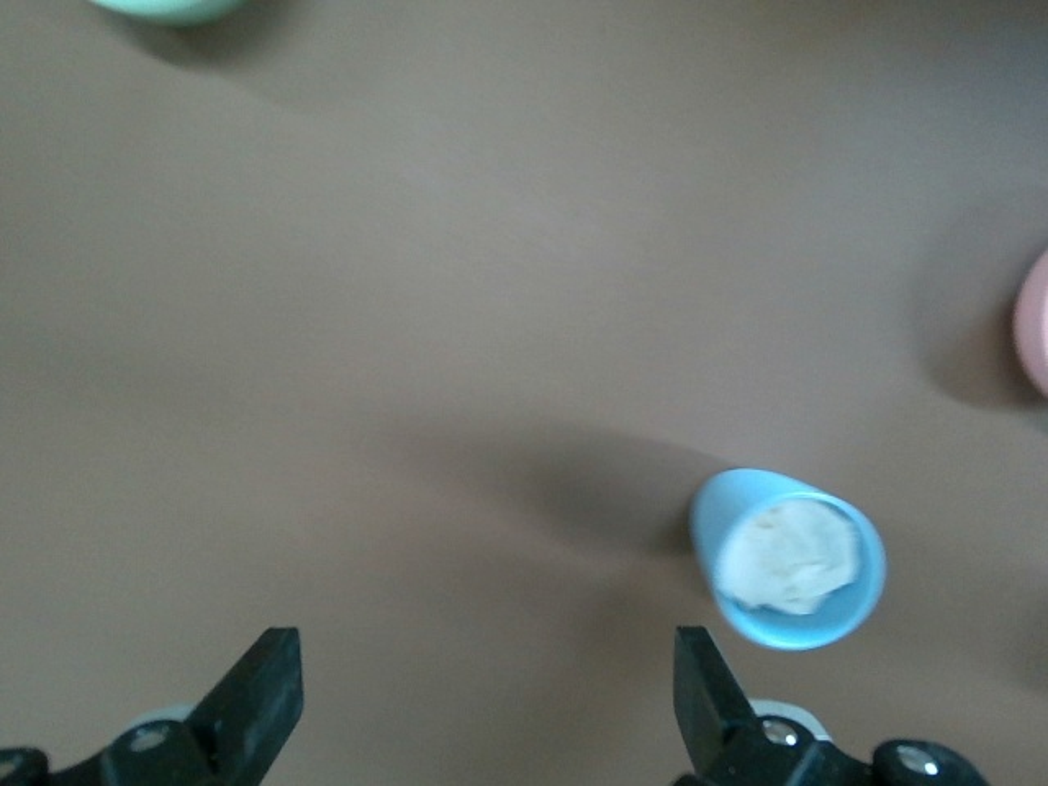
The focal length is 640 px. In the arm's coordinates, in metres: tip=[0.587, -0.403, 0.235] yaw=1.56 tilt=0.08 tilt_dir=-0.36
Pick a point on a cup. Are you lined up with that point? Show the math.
Cup: pixel (732, 495)
Going straight down, the gripper lands at: (523, 438)
Gap right in the picture ~ 0.113 m
Gap up in the picture ~ -0.019 m
Picture right, in the arm's axes = (cos(yaw), sin(yaw)) = (cos(1.56), sin(1.56)) = (0.011, 1.000)
Picture up, in the arm's axes = (-sin(yaw), cos(yaw)) = (-1.000, 0.011)
Move = gap right * picture right + gap up * picture up = 0.113 * (0.011, 1.000) + (-0.019) * (-1.000, 0.011) = (0.020, 0.113) m
Goal = tip + move = (0.587, -0.403) + (0.020, 0.113) = (0.607, -0.290) m
Length of the move = sqrt(0.020**2 + 0.113**2) = 0.115 m
Lined up (within 0.02 m)? 0.115 >= 0.02, so no
